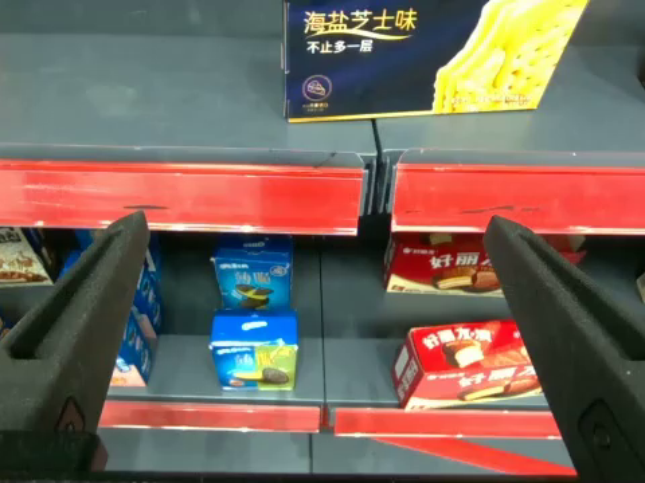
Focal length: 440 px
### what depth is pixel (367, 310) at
650 millimeters

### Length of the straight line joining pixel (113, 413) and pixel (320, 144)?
475 millimeters

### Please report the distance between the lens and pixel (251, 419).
564 millimeters

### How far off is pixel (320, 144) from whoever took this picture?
261 millimeters

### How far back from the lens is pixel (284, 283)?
565 millimeters

